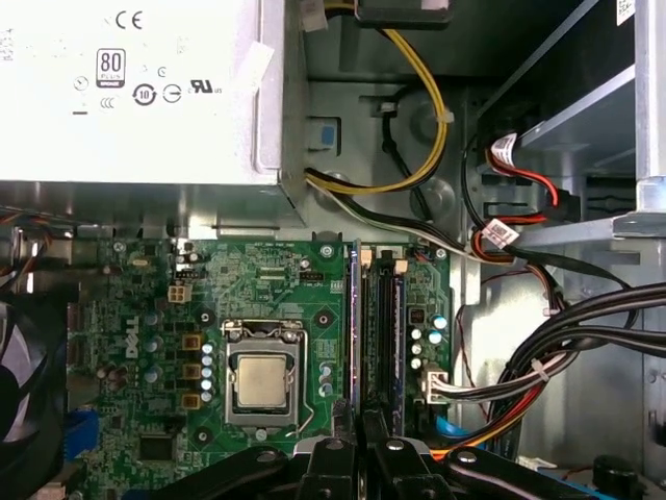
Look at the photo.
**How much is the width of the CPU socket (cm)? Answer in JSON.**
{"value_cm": 4.6}

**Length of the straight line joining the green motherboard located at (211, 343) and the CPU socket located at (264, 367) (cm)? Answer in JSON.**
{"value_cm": 3.7}

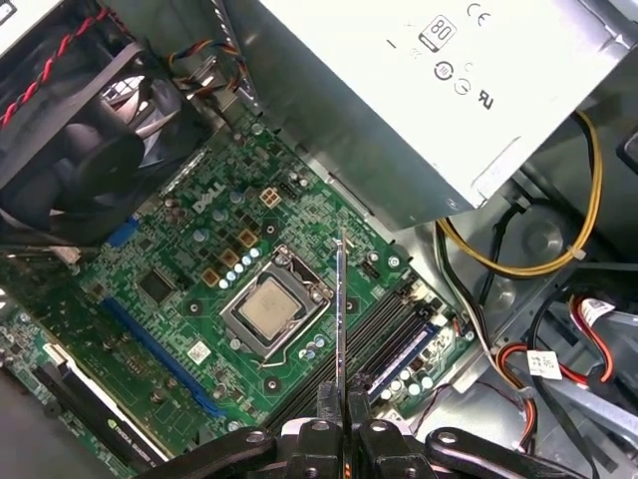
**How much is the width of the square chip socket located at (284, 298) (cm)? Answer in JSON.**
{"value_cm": 6.6}

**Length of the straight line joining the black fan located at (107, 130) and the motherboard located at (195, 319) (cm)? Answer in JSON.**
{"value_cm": 14.8}

